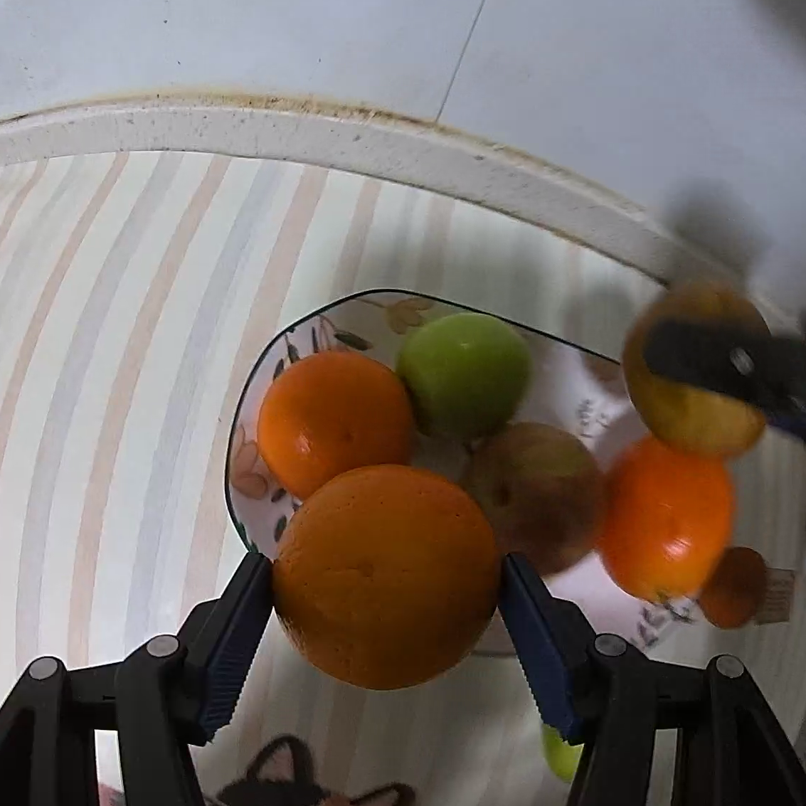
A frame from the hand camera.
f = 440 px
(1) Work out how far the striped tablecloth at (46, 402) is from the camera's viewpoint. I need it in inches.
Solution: roughly 7.3 in
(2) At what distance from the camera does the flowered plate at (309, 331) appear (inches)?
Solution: roughly 7.4 in
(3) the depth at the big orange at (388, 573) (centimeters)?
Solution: roughly 9.4 cm
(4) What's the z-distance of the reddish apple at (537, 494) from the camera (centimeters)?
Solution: roughly 15.2 cm
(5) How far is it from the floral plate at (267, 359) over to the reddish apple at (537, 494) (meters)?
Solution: roughly 0.123 m
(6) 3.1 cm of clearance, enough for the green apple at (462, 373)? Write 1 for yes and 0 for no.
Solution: 0
